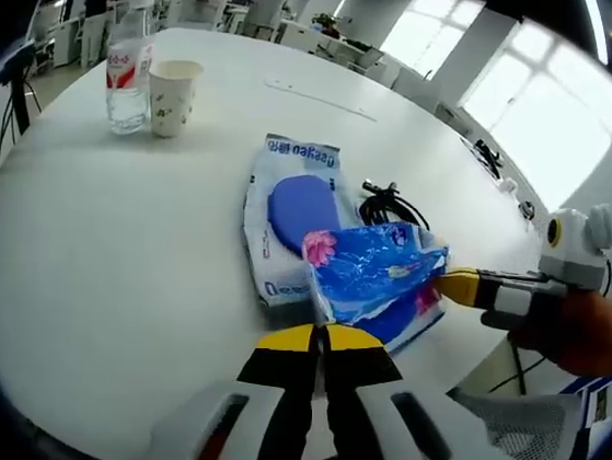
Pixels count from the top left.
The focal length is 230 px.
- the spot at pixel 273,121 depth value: 0.33 m
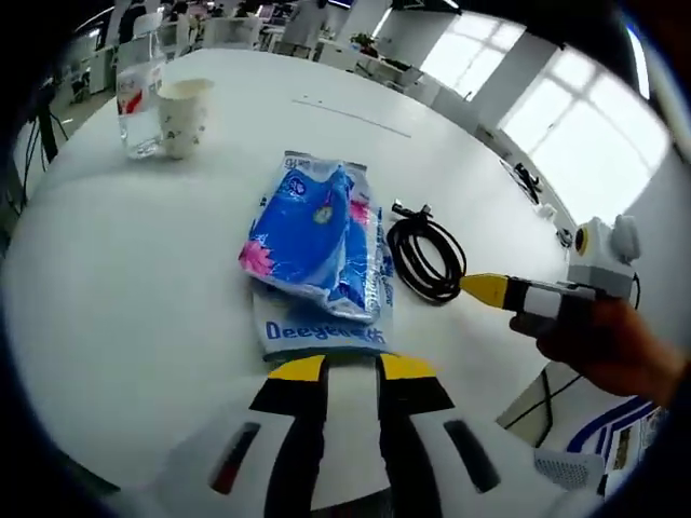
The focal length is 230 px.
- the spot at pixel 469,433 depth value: 0.04 m
